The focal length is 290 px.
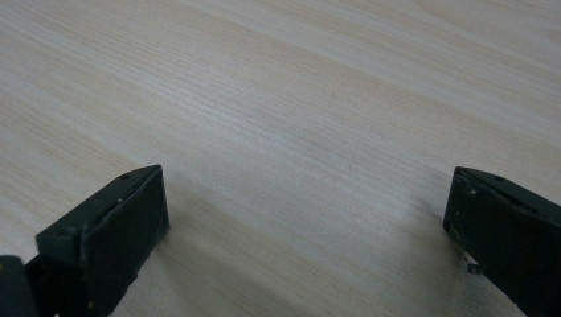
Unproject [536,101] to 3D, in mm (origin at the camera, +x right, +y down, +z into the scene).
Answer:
(107, -24, 119)

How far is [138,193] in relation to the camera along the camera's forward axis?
0.230 feet

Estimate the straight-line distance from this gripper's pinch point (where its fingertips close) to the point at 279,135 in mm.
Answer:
18

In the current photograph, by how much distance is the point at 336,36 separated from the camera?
0.444 ft

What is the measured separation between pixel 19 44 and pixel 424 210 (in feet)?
0.622

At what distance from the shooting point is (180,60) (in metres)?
0.129

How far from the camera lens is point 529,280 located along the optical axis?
0.060 meters

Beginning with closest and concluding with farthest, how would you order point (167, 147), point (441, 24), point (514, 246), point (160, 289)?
point (514, 246)
point (160, 289)
point (167, 147)
point (441, 24)

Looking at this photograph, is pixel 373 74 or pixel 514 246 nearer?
pixel 514 246

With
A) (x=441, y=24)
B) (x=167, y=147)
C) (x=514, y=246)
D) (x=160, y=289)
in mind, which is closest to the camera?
(x=514, y=246)

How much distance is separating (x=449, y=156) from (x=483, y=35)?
0.237 feet

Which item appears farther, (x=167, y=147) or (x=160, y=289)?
(x=167, y=147)

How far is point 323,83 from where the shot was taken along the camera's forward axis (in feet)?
0.405

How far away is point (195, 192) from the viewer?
0.103 meters

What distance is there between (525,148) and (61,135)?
0.180 meters

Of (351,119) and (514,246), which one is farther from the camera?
(351,119)

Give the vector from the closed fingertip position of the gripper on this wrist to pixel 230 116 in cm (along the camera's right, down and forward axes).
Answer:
(-2.9, -2.3, 0.4)

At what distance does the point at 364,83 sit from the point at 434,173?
4.7 centimetres

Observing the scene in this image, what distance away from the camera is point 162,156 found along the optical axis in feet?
0.357

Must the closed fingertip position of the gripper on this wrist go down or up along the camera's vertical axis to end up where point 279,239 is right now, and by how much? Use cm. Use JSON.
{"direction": "down", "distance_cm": 2.1}

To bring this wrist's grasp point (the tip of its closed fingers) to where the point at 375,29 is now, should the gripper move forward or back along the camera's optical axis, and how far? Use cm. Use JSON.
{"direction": "forward", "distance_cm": 2.5}

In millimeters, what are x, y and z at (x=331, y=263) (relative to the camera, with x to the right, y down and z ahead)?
(17, 34, 93)

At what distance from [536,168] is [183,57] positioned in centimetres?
14.9

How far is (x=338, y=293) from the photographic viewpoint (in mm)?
89

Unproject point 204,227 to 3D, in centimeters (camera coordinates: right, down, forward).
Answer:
(-2.6, 2.4, 9.8)

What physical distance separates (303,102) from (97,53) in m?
0.098

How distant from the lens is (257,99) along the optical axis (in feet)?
0.393
